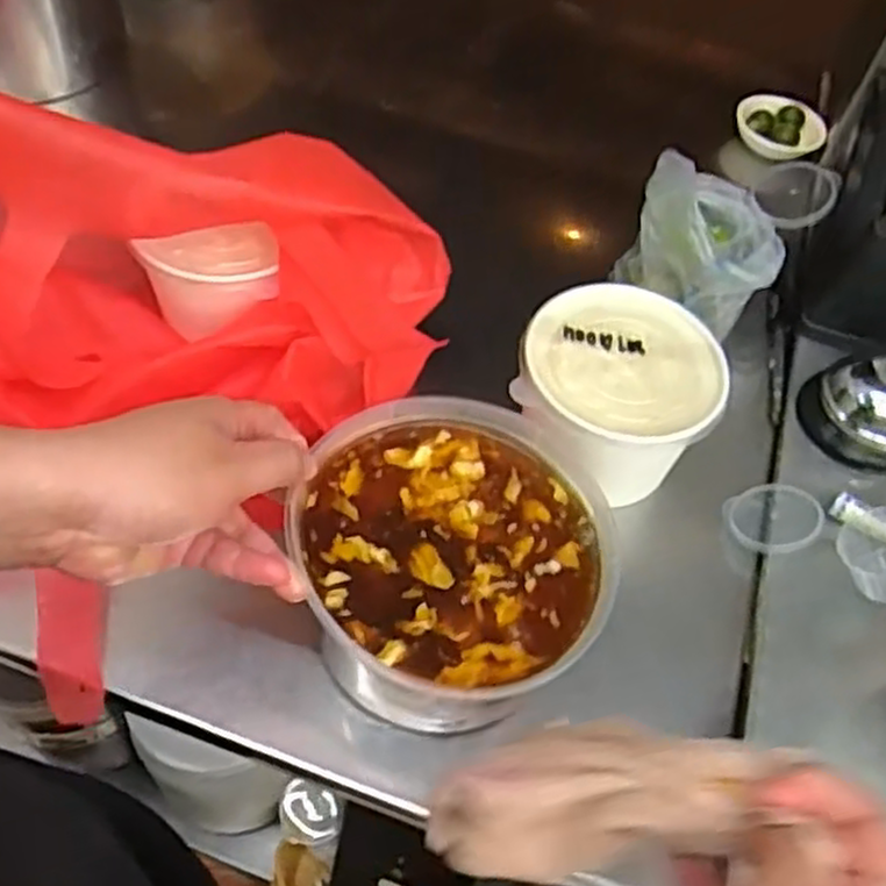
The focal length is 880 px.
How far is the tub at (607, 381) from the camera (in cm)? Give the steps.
Endpoints: (549, 299), (688, 448)
Real size ≈ 11.4 cm
Size in the image = √((688 - 549)² + (448 - 299)²) = 204 px
Depth = focal length × real size / size in the image = 880 × 11.4 / 204 = 49.2 cm
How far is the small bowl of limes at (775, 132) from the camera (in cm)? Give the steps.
Endpoints: (736, 127), (826, 127)
Real size ≈ 7.5 cm
Size in the image = 826 - 736 = 90 px
Depth = focal length × real size / size in the image = 880 × 7.5 / 90 = 73.3 cm
